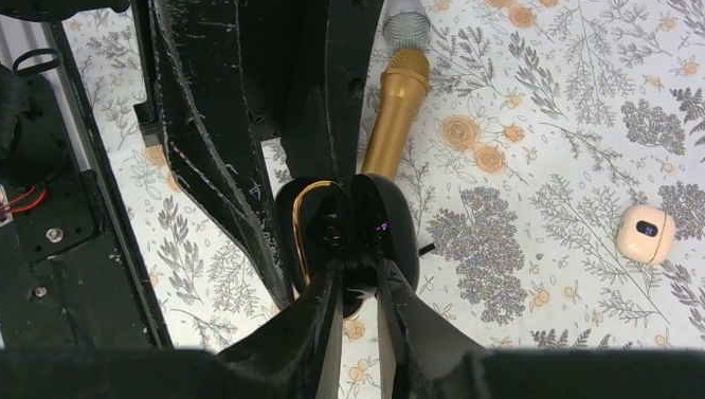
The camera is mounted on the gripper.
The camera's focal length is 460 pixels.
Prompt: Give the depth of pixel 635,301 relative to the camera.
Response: It's about 40.9 centimeters away.

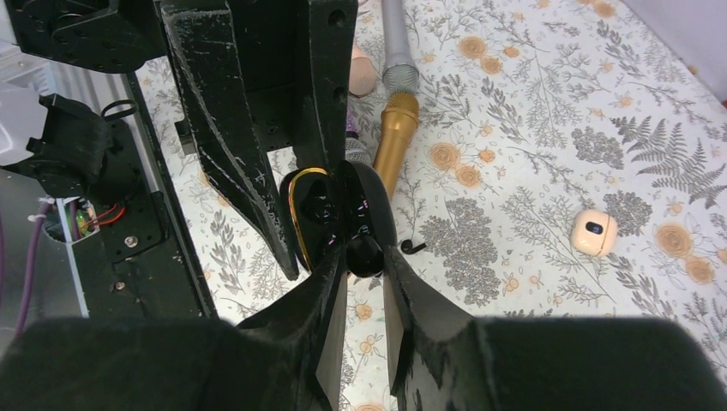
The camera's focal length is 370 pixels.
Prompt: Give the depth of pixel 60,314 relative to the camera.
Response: It's about 43.7 centimeters away.

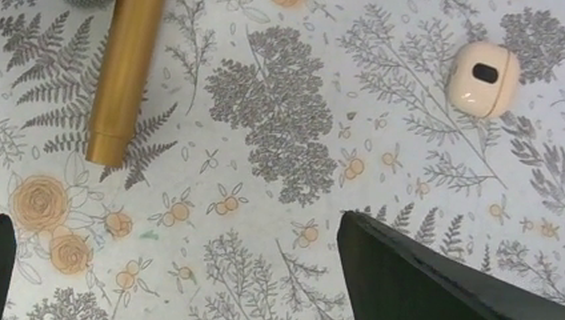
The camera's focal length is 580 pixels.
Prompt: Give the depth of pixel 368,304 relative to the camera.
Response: It's about 13.4 centimeters away.

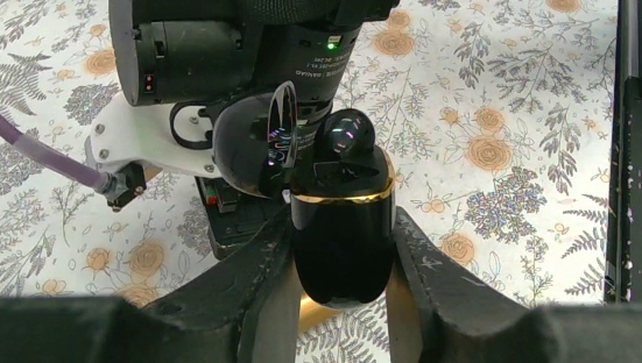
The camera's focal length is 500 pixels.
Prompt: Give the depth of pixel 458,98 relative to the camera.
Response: It's about 49.4 centimeters away.

